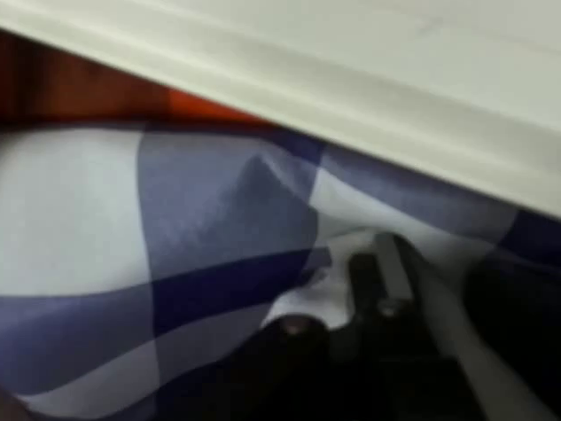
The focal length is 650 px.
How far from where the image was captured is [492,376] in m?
0.10

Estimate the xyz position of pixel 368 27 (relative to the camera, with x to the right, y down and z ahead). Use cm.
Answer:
(1.5, -3.1, 11.0)

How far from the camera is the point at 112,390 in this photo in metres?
0.20

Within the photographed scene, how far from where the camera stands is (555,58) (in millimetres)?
103

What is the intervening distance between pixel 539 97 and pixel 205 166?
8.6cm

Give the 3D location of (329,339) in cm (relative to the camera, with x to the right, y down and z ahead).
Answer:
(0.9, 2.3, 11.8)

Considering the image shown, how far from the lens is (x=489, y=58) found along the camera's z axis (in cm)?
10.4

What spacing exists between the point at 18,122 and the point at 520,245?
0.438ft

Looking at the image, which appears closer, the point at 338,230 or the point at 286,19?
the point at 286,19

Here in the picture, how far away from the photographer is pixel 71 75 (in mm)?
171

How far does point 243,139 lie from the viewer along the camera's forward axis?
162mm

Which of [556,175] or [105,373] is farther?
[105,373]

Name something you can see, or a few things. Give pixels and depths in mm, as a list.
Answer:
- blue-and-white checked towel (55, 214): 171 mm

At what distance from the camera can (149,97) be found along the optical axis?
0.17m

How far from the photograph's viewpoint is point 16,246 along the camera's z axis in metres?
0.17

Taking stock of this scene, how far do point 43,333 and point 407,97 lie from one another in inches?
4.73

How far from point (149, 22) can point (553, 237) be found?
0.10 meters
